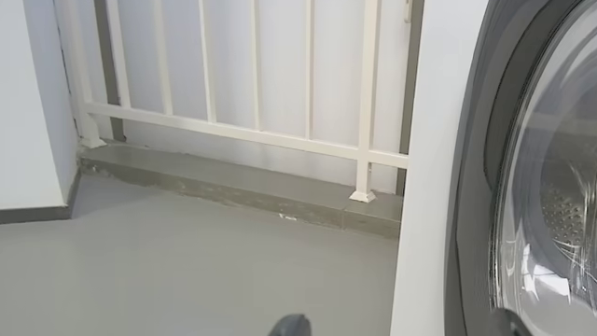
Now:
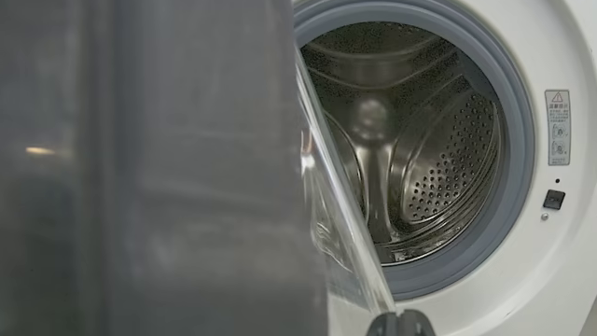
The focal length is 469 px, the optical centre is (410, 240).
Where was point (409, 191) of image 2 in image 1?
out of view
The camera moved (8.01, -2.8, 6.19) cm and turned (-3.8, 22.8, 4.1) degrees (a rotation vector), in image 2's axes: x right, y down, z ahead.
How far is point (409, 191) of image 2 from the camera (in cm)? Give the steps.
Match in image 1: out of view, so can't triangulate
Estimated depth ~ 81.9 cm
